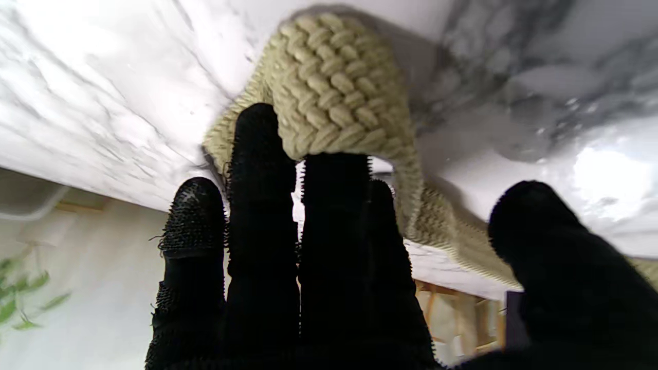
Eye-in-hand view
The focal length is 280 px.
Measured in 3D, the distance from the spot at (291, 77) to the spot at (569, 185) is 12.0 centimeters.
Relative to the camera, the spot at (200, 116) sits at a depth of 12.7 centimeters.
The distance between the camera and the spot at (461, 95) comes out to 8.1 centimeters.
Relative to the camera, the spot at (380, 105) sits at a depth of 6.6 centimeters.
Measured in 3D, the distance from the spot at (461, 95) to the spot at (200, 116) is 10.6 centimeters.
